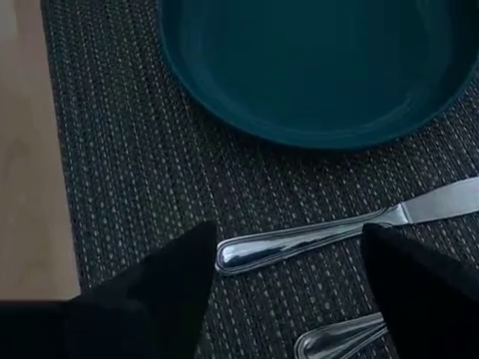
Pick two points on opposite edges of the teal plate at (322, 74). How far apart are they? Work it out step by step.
Actual span ~ 17.6 cm
Opposite edges: (176, 74), (470, 74)
Span in pixels = 470 - 176 = 294 px
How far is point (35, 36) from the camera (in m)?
0.254
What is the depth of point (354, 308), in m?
0.176
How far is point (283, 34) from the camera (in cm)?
23.1
